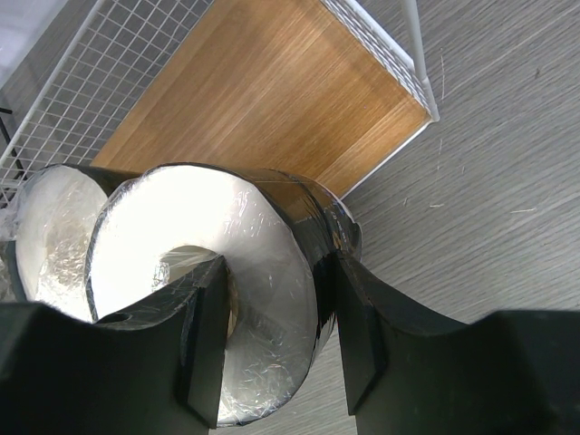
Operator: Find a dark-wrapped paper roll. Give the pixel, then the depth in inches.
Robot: [146, 236], 5.2 in
